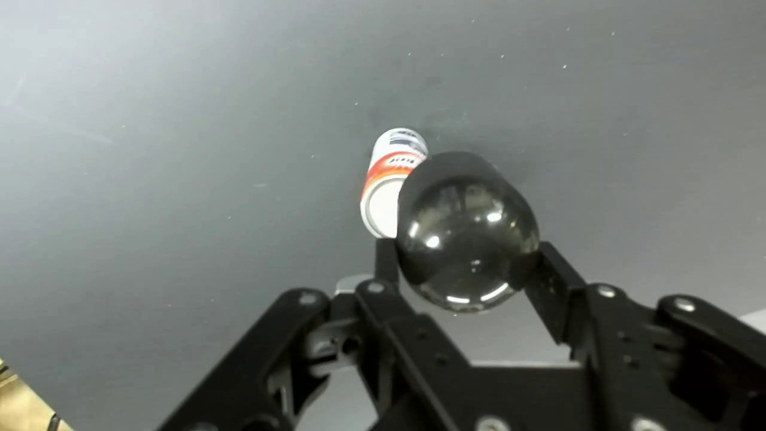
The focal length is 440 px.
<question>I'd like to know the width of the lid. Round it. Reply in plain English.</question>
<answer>I'd say 6 cm.</answer>
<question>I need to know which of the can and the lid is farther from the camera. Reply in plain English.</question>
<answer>The can.</answer>
